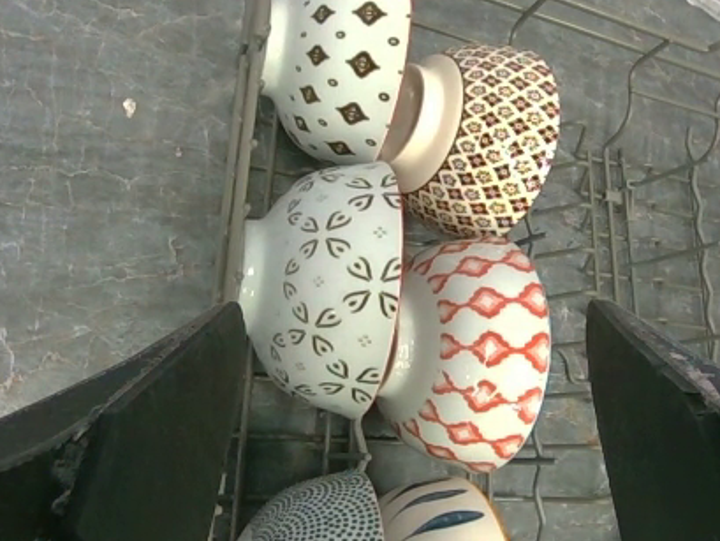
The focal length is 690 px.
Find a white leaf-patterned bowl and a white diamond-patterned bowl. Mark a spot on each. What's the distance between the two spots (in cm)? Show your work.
White leaf-patterned bowl: pixel (326, 289), depth ≈ 26.3 cm
White diamond-patterned bowl: pixel (345, 51), depth ≈ 30.1 cm
Gap in the image plane ≈ 10.0 cm
Depth gap = 30.1 - 26.3 = 3.8 cm
Distance = sqrt(gap in the image plane^2 + depth gap^2) = sqrt(10.0^2 + 3.8^2) = 10.7 cm
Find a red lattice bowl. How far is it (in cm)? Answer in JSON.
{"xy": [474, 353], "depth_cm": 28.9}
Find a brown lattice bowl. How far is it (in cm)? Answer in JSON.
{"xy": [499, 141], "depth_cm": 32.7}
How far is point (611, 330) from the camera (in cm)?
12.4
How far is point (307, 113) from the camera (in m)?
0.317
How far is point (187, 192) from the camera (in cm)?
36.5
